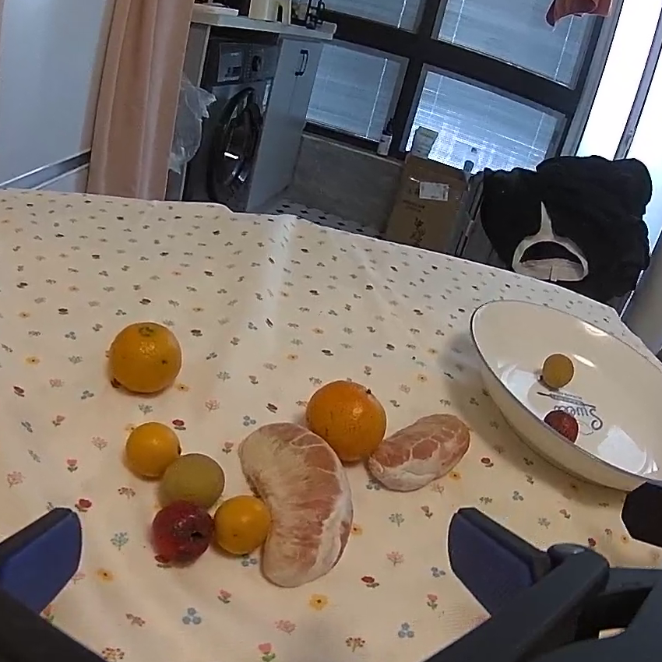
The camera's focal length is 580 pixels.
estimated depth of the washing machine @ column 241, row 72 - 1686 mm
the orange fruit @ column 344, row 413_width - 42 mm
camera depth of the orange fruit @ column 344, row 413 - 286 mm
